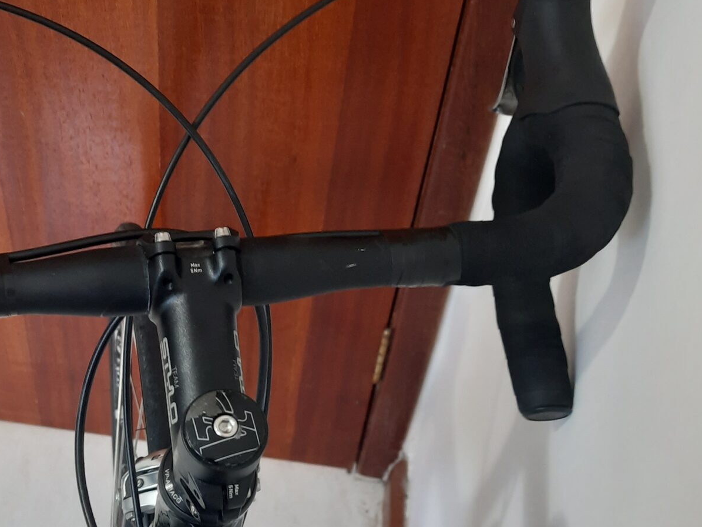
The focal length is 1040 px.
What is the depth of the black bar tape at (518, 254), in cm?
57.8
